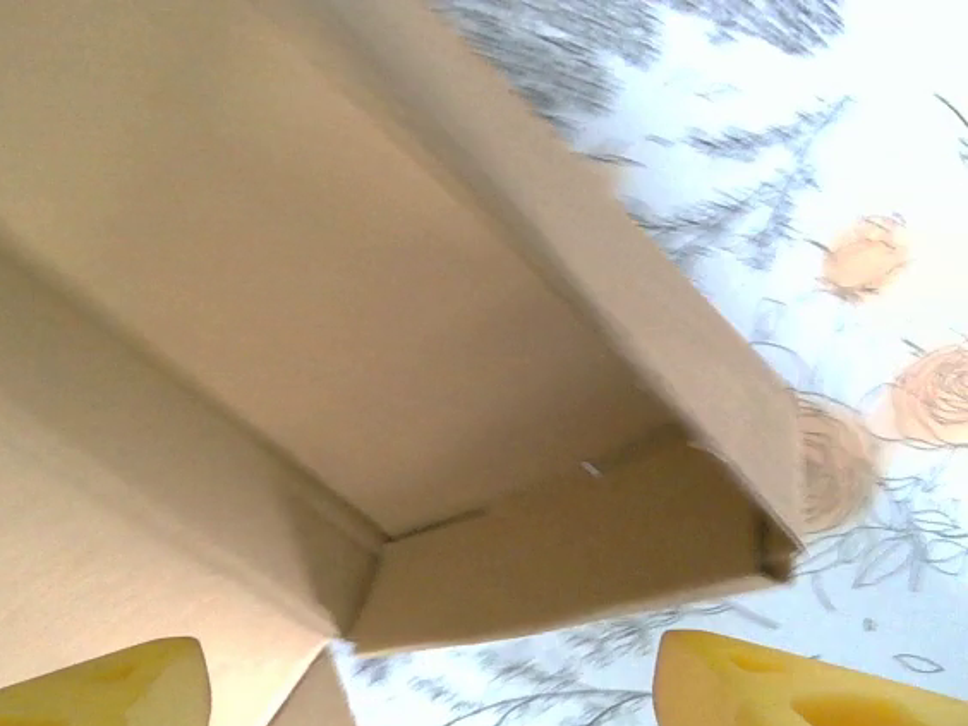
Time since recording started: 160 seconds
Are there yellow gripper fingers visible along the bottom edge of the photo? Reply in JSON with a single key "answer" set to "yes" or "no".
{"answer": "yes"}
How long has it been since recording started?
160 seconds
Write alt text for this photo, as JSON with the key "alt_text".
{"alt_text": "Close-up view from a gripper with yellow fingers, looking into an open brown cardboard box on a floral-patterned surface."}
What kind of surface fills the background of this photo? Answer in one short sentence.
It is a white surface with a printed pattern of orange flowers and gray leaves.
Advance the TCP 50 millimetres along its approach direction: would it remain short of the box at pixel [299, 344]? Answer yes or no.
yes
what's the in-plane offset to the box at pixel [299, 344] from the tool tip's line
left: 33 millimetres, up: 13 millimetres
